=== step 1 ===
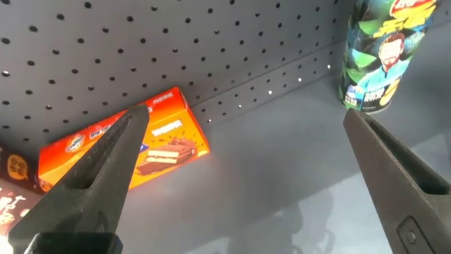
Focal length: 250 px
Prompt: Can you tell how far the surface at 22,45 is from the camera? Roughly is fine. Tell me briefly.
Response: Maybe 224 mm.

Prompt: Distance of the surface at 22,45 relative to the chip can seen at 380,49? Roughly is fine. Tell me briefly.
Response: 351 mm

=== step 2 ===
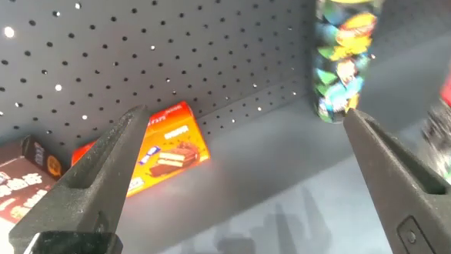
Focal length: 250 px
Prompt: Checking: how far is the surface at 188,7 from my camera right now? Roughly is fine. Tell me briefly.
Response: It's 318 mm away.

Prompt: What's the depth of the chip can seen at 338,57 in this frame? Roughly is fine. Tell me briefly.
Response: Close to 343 mm.

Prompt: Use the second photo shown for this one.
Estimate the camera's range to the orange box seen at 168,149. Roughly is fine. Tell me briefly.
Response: Somewhere near 384 mm.

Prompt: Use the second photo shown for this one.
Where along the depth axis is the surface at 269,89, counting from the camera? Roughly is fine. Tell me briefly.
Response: It's 445 mm away.

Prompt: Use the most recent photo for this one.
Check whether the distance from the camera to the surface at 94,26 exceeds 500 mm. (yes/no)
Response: no

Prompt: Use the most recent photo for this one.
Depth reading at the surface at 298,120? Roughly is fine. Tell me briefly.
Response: It's about 445 mm away.

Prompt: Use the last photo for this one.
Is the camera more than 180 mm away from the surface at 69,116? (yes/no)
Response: yes

